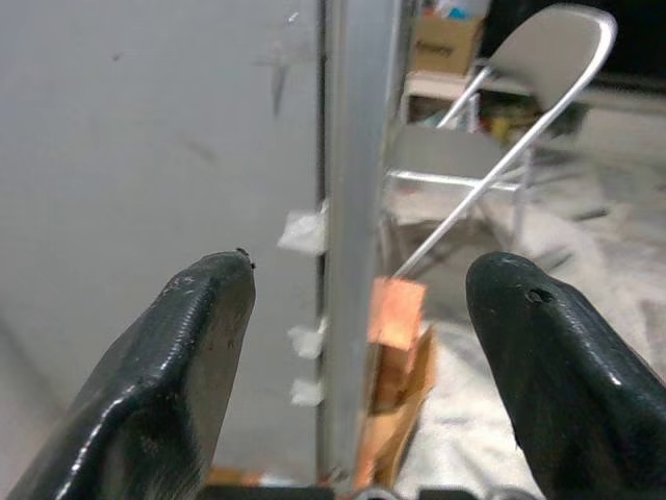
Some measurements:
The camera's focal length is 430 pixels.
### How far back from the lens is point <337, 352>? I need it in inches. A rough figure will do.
around 16 inches

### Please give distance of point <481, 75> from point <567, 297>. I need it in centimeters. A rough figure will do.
around 131 centimeters

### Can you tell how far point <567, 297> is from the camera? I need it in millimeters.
around 72 millimeters

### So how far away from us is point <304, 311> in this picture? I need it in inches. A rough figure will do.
around 15 inches

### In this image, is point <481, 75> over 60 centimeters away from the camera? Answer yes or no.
yes

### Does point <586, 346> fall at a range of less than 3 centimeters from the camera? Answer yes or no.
no

